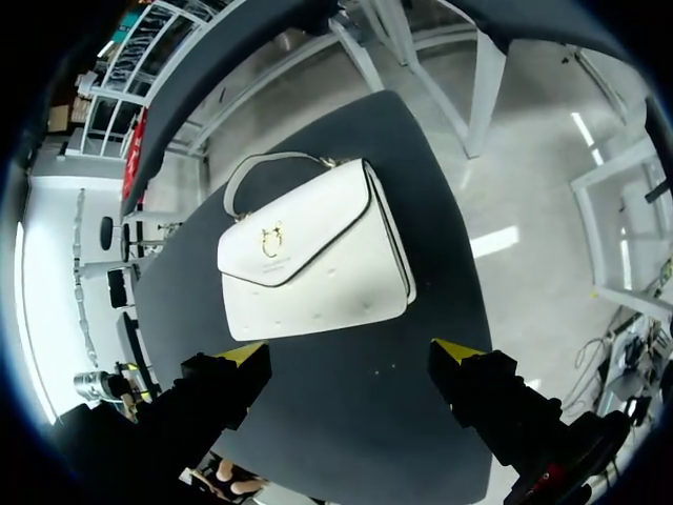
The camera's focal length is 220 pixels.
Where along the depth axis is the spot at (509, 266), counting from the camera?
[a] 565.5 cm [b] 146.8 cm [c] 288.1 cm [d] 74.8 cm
[d] 74.8 cm
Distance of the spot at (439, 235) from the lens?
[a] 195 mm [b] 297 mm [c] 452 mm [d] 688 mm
[a] 195 mm
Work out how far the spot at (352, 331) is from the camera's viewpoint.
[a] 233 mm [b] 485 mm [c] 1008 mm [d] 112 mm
[a] 233 mm
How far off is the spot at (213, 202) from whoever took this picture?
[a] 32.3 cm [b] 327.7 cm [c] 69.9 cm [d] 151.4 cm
[a] 32.3 cm
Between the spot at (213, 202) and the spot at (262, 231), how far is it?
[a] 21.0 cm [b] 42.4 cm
[a] 21.0 cm
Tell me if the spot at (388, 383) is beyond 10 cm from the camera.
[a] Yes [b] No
[a] Yes
